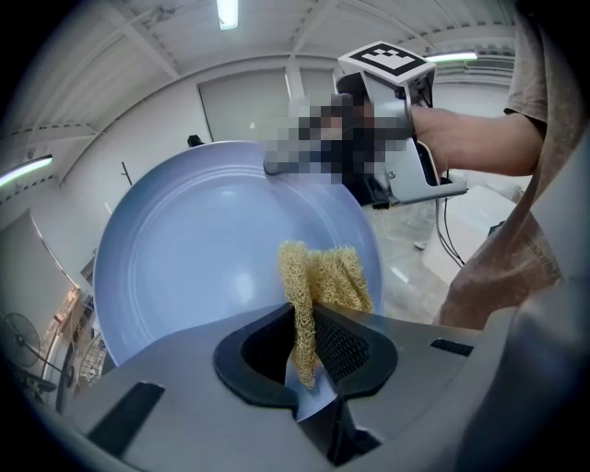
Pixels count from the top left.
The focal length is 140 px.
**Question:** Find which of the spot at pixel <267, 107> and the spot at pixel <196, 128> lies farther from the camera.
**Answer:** The spot at pixel <267, 107>

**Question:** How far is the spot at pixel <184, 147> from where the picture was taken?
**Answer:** Approximately 5.7 ft

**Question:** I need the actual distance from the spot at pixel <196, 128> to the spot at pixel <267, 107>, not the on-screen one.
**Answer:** Approximately 4.2 ft

